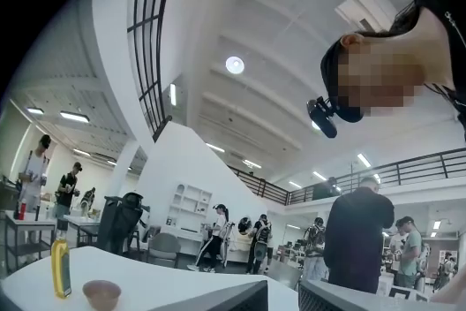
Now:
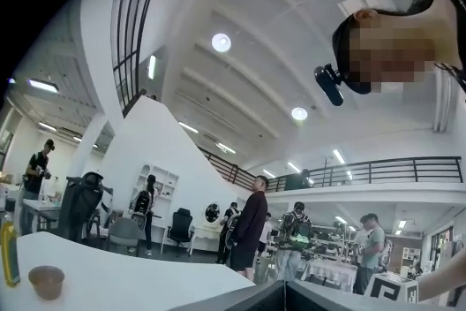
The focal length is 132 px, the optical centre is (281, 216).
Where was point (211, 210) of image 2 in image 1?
[242, 223]
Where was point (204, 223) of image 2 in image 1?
[237, 235]
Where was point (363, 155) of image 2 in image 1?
[388, 156]
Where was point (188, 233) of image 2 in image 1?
[222, 246]
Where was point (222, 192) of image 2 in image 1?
[254, 205]
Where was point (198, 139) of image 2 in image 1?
[225, 157]
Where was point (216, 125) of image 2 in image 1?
[241, 143]
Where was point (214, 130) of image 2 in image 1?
[240, 148]
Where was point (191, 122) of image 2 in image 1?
[217, 142]
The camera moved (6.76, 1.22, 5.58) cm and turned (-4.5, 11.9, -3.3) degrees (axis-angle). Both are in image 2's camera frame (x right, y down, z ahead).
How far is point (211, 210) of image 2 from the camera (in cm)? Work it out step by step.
In image 1: (242, 223)
Lens distortion: too large to triangulate
Depth ≈ 339.9 cm
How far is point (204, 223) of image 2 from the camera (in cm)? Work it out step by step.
In image 1: (237, 235)
Lens distortion: too large to triangulate
Depth ≈ 323.6 cm
